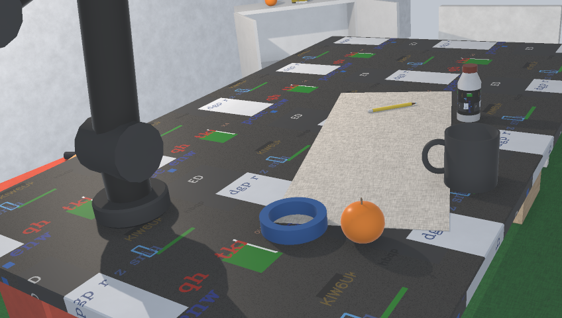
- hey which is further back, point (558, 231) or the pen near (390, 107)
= point (558, 231)
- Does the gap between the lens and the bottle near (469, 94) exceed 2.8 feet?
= yes
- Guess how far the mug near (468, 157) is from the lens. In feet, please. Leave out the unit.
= 3.0
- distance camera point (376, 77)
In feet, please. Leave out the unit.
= 5.2
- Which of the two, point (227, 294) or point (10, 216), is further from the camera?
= point (10, 216)
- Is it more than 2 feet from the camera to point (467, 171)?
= yes
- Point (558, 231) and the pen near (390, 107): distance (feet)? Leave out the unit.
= 4.9
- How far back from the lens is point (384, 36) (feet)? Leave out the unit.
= 8.8
